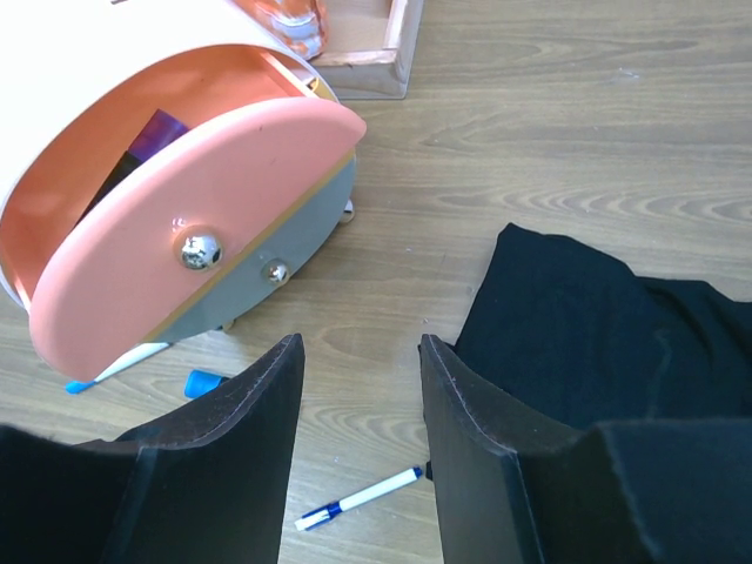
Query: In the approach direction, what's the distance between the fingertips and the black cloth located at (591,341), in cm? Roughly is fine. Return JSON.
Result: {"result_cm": 11}
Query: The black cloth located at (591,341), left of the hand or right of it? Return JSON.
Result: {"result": "right"}
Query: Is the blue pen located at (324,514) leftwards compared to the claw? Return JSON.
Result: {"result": true}
